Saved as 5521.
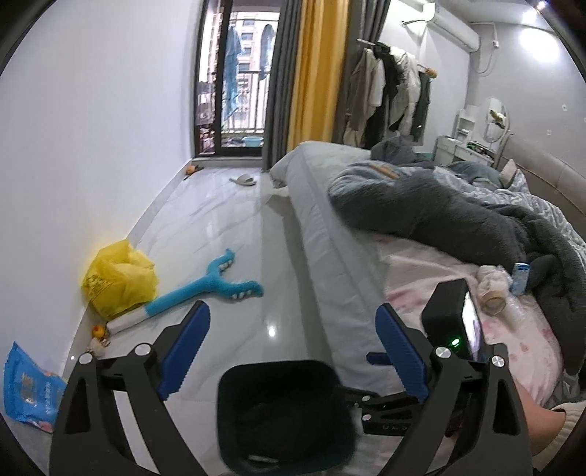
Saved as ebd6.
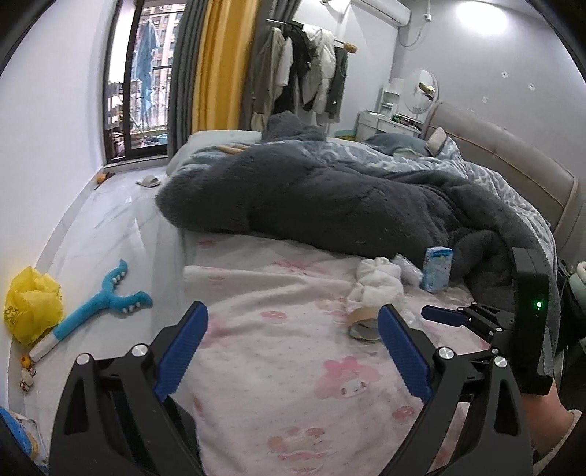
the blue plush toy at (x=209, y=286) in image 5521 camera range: 812 mm
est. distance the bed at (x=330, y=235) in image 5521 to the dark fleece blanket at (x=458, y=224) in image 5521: 325 mm
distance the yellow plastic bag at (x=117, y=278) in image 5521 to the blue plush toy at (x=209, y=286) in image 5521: 359 mm
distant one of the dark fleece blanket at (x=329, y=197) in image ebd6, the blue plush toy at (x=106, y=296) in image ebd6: the blue plush toy
